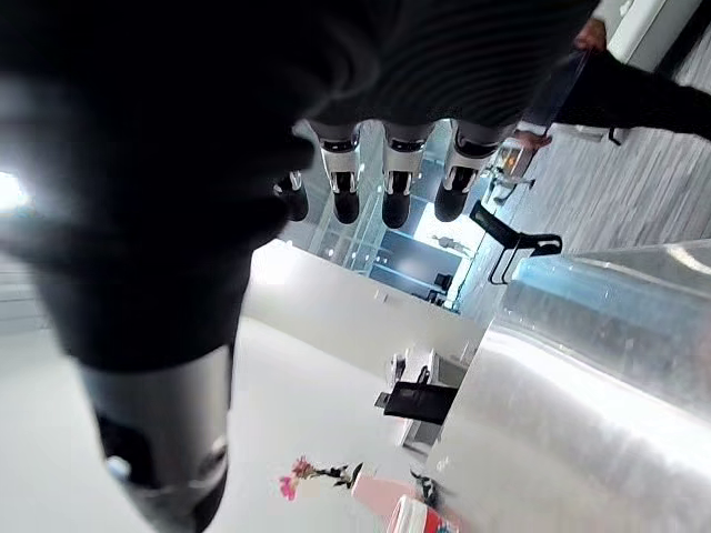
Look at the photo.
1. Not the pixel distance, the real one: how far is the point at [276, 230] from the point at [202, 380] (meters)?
0.03 meters
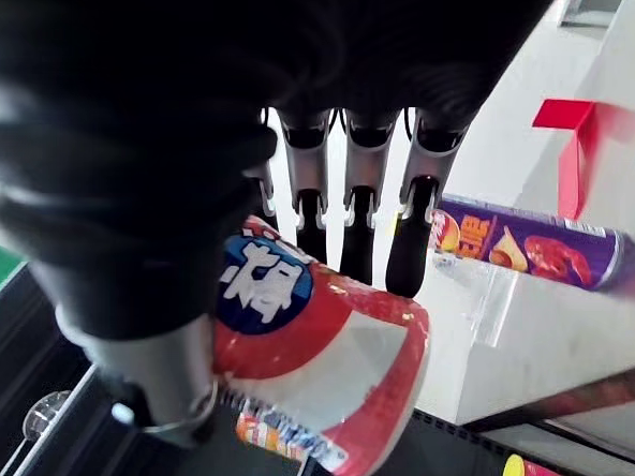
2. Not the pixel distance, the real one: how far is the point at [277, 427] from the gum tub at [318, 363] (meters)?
0.02 meters
